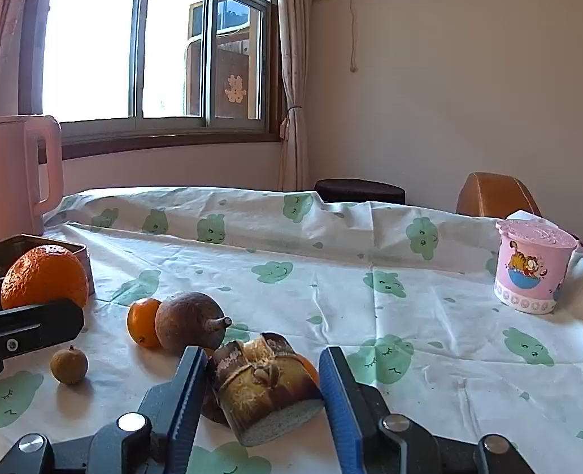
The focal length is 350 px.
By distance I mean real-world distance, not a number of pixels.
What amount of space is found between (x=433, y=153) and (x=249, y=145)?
4.181ft

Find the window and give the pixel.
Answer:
(144, 41)

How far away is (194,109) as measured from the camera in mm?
1871

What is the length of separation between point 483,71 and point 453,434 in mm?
2534

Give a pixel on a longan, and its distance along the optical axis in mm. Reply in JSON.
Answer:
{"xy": [69, 366], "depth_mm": 175}

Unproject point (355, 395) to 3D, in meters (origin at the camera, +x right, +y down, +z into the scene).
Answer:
(0.018, 0.043, 0.087)

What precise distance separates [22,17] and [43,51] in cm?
18.2

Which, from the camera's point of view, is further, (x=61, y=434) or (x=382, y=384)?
(x=382, y=384)

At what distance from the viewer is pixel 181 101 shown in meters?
1.77

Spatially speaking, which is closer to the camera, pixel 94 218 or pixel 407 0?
pixel 94 218

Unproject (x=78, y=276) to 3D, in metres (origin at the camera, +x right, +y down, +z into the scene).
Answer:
(-0.095, 0.016, 0.134)

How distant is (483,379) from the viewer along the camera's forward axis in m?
0.21

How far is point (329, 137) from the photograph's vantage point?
8.524ft

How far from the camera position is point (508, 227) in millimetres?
335

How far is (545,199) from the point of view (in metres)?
1.94

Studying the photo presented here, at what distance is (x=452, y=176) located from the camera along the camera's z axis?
225.4 cm

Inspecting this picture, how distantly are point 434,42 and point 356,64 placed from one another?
0.63 meters

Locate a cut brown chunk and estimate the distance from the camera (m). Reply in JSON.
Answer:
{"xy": [265, 388], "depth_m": 0.094}

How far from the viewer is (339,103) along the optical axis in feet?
8.21

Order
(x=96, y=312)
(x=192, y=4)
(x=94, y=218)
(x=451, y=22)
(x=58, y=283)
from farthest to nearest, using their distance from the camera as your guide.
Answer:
(x=451, y=22) → (x=192, y=4) → (x=94, y=218) → (x=96, y=312) → (x=58, y=283)
